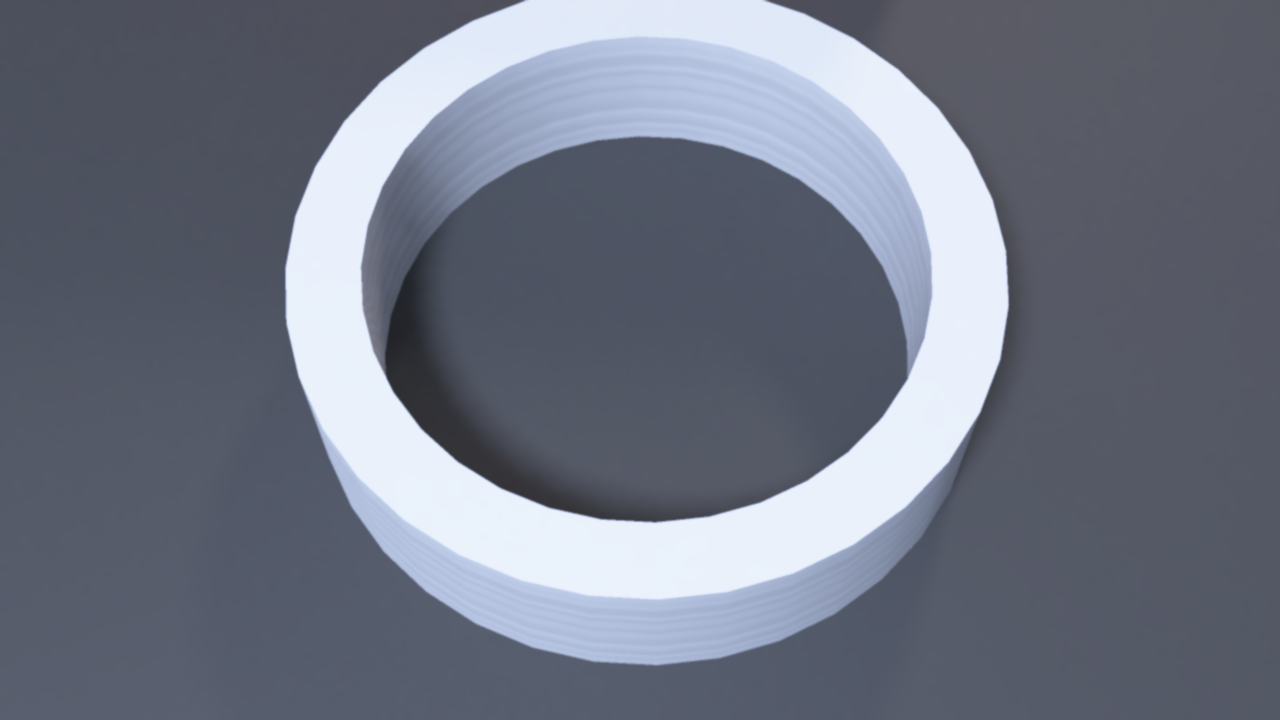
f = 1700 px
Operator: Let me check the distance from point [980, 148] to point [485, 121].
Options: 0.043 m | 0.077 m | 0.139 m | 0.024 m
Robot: 0.077 m
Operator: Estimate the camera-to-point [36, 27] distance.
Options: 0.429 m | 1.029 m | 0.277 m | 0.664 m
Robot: 0.277 m
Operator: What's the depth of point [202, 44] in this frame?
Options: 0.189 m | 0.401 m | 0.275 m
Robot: 0.275 m
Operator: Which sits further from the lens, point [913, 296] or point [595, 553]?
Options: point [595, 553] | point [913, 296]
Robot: point [913, 296]
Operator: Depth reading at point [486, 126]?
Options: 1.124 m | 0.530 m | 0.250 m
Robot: 0.250 m
